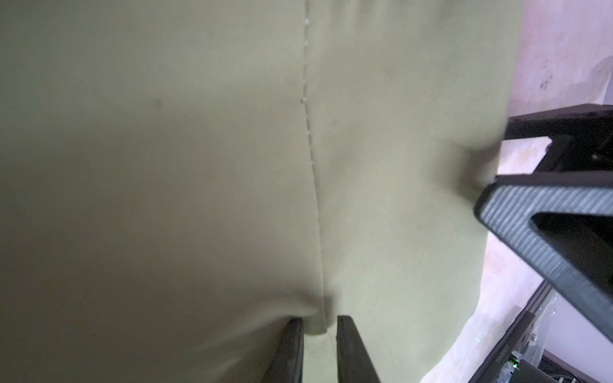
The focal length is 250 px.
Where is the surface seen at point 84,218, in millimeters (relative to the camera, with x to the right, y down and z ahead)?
(-47, 6, 55)

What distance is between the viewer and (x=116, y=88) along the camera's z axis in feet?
0.173

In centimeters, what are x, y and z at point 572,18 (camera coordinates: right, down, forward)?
(22.7, -13.7, 20.0)

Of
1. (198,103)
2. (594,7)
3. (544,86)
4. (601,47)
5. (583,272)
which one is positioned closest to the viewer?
(198,103)

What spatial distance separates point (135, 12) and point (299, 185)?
52mm

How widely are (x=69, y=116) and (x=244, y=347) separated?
2.98 inches

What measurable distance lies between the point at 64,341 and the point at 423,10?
0.411 feet

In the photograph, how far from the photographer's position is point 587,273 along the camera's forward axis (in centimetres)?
7.9

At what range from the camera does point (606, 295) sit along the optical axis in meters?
0.078

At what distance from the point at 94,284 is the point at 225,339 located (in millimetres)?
39

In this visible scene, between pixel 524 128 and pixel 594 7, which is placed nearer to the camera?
pixel 524 128

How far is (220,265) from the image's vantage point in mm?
73

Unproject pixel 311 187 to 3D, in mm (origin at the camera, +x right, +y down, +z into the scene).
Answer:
(2, -1, 79)

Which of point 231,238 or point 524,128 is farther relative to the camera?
point 524,128

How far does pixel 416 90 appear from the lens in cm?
8.4

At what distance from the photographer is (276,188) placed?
0.243 ft

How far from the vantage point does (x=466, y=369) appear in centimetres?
26.0

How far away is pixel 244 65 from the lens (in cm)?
5.9

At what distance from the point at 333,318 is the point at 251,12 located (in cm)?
10.2

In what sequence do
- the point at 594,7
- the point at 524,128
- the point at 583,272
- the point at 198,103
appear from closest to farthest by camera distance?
the point at 198,103 → the point at 583,272 → the point at 524,128 → the point at 594,7

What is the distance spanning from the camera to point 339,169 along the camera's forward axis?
0.260ft

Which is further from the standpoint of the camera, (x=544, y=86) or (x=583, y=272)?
(x=544, y=86)

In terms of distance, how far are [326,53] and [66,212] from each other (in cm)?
6.9
